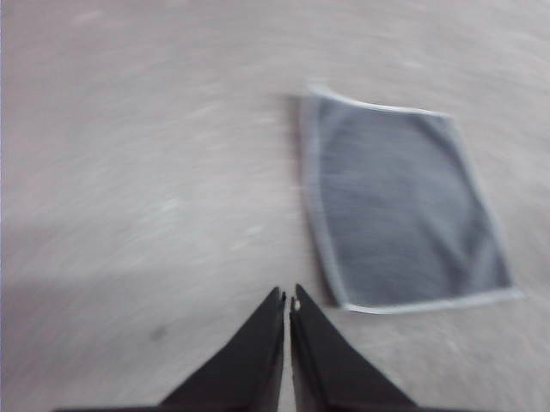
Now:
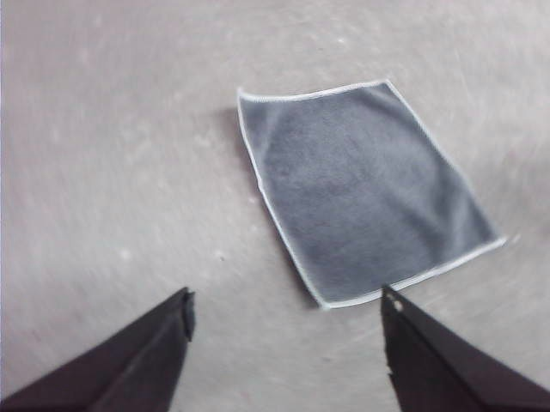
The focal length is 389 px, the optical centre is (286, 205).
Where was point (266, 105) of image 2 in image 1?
[330, 103]
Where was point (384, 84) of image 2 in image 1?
[445, 118]
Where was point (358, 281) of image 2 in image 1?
[379, 293]
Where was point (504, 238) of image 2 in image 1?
[520, 290]
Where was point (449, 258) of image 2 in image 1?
[465, 295]
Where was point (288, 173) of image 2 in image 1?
[337, 173]
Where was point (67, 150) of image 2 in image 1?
[138, 89]
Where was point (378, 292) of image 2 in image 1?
[395, 308]
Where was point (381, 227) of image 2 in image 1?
[410, 248]
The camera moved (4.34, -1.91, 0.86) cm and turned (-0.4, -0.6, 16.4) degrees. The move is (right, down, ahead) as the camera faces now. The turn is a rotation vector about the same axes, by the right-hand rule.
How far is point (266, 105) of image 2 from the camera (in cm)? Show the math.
Same point in image 1: (330, 103)
Lens distortion: small
With the camera's turn undone = (330, 103) rotated by (0.4, 0.6, -16.4) degrees = (303, 91)
Disparity in x = 303 - 266 = 37 px
Pixels from centre = 303 - 286 = 17 px
Depth = (focal length × move right - pixels from centre × move ahead) / disparity = (389 × 4.34 - 17 × 0.86) / 37 = (1688.26 - 14.62) / 37 = 1673.64 / 37 = 45.2 cm
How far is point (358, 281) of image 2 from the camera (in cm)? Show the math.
Same point in image 1: (379, 293)
Lens distortion: small
With the camera's turn undone = (379, 293) rotated by (0.4, 0.6, -16.4) degrees = (404, 260)
Disparity in x = 404 - 358 = 46 px
Pixels from centre = 404 - 286 = 118 px
Depth = (focal length × move right - pixels from centre × move ahead) / disparity = (389 × 4.34 - 118 × 0.86) / 46 = (1688.26 - 101.48) / 46 = 1586.78 / 46 = 34.5 cm
